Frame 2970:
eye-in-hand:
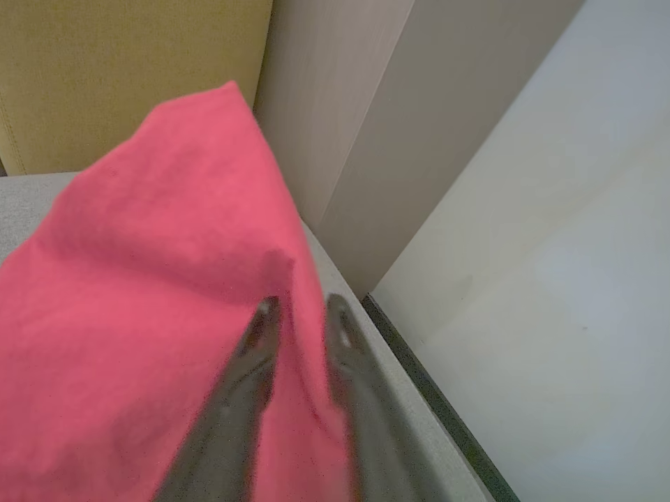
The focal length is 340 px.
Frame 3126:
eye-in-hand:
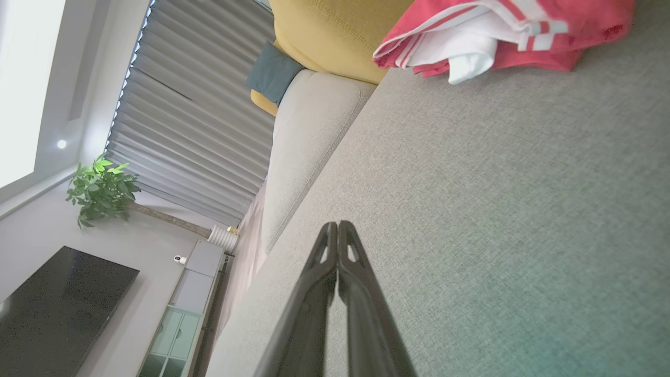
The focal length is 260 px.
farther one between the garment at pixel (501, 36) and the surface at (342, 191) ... surface at (342, 191)
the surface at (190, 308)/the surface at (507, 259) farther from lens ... surface at (190, 308)
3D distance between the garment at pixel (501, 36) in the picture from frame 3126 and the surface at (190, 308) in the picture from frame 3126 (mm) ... 2884
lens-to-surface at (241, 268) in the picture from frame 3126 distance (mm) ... 2688
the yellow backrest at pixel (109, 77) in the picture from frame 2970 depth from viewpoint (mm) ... 334
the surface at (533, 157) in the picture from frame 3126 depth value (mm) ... 139
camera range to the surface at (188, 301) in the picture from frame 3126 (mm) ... 2449
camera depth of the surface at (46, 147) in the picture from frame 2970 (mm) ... 353
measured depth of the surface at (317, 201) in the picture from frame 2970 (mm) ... 420
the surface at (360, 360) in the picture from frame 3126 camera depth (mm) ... 59
